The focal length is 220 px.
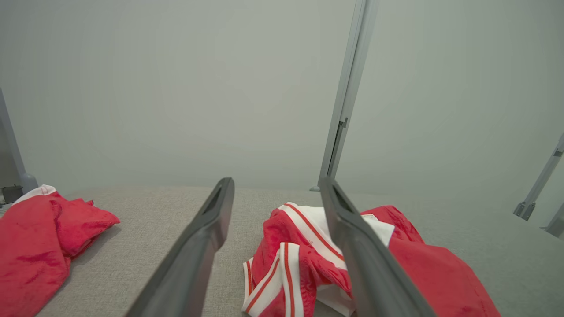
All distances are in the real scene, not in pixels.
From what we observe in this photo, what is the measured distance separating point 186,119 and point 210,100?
91mm

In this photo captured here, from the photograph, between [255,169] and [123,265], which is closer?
[123,265]

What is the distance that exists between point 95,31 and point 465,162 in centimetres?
128.0

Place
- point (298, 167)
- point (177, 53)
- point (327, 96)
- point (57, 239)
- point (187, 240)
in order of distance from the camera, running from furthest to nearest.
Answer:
point (298, 167), point (327, 96), point (177, 53), point (57, 239), point (187, 240)

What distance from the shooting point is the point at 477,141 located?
2.651ft

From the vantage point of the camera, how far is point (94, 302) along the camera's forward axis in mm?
205

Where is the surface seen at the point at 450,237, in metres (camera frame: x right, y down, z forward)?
(0.303, 0.125, 0.376)

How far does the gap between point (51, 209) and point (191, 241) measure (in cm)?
29.3

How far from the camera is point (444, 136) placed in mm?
785

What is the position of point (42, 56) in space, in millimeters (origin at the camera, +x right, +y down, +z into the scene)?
(-610, -286, 516)

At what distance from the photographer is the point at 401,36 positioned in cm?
63.5

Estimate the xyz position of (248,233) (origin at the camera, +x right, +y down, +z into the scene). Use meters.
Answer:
(-0.049, 0.098, 0.322)

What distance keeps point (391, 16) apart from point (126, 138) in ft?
2.80

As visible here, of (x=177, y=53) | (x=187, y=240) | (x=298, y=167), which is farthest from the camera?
(x=298, y=167)

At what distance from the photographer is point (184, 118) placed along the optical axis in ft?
2.08

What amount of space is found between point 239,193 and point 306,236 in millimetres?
255

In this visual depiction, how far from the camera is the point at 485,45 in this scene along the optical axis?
66.6cm

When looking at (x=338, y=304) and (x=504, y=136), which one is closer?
(x=338, y=304)

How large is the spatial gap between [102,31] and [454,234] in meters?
0.91

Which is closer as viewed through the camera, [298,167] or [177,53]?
[177,53]

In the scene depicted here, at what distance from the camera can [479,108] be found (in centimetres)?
75.5

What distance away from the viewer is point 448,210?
1.591 ft

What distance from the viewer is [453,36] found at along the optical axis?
0.65 m
